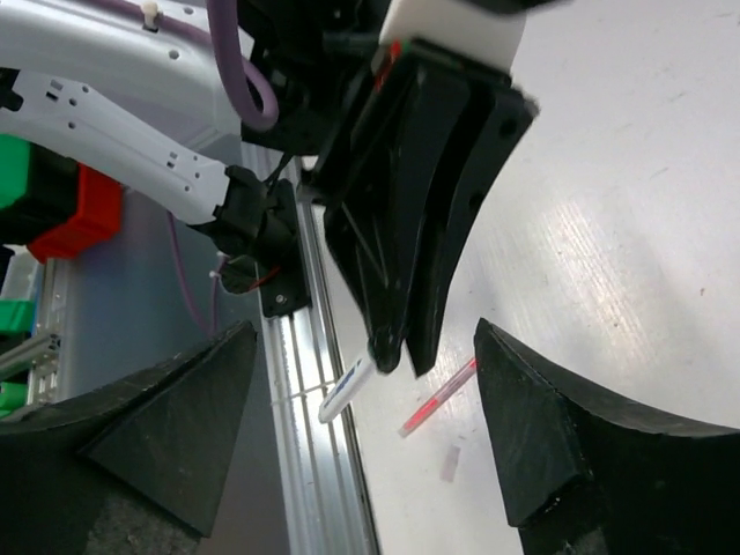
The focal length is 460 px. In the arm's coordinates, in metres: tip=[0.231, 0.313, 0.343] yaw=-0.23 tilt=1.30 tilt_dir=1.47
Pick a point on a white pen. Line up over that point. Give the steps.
White pen: at (363, 369)
Spot straight below the gripper: (428, 366)
Gap right in the image: about -0.041 m
Gap up in the image: about 0.005 m
Image right, in the arm's axes = (cos(yaw), sin(yaw)) = (cos(-0.23), sin(-0.23)) = (0.974, -0.228)
Image up, in the arm's axes = (-sin(yaw), cos(yaw)) = (0.228, 0.974)
Move = gap right * image right + gap up * image up = -0.041 * (0.974, -0.228) + 0.005 * (0.228, 0.974) = (-0.039, 0.014) m
New position = tip + move = (0.231, 0.313) + (-0.039, 0.014) = (0.192, 0.327) m
Distance to move = sqrt((-0.039)^2 + 0.014^2) = 0.041 m
Lined up before moving (within 0.02 m)? 0.041 >= 0.02, so no
